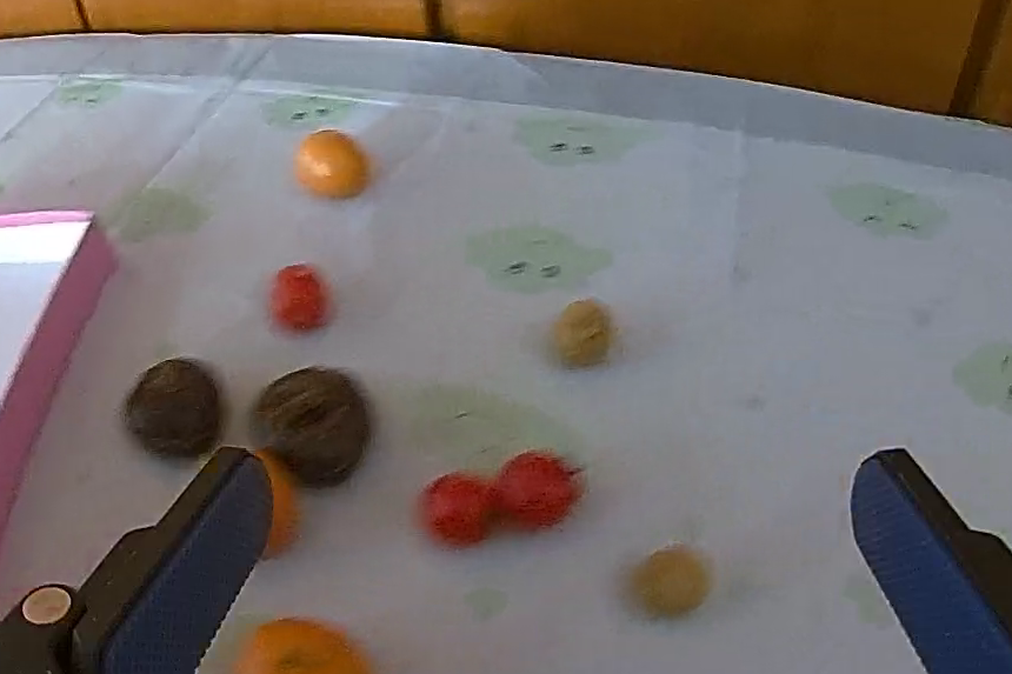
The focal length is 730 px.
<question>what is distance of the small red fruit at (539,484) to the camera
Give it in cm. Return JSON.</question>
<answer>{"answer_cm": 23.6}</answer>
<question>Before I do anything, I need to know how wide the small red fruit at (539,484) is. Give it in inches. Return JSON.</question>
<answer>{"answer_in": 1.1}</answer>
